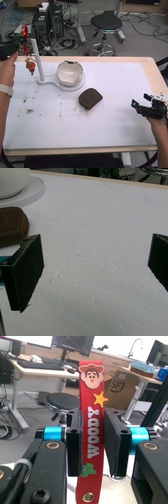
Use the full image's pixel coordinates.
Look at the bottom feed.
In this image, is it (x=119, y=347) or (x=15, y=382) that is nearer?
(x=15, y=382)

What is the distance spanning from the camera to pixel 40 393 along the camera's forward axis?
2415mm

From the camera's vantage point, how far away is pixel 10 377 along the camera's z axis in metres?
2.46

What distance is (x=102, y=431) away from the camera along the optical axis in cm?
11.0

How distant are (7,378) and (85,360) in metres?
1.28

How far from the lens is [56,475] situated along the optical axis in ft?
0.18

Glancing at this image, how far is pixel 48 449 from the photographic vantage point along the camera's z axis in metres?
0.07

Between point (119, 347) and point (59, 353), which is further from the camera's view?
point (119, 347)

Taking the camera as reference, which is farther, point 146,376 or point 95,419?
point 146,376

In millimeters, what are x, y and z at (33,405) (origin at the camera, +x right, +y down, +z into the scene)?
(-687, -192, 2121)

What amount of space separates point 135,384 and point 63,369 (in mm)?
1517

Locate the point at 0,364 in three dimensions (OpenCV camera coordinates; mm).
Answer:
(-1260, -834, 2316)

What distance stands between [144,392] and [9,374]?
2.11 metres

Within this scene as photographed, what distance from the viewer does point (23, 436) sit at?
152.2 centimetres

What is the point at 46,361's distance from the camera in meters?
1.56

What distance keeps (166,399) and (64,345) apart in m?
1.17

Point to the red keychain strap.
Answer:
[90, 431]

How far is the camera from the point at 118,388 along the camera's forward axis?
263.2 centimetres
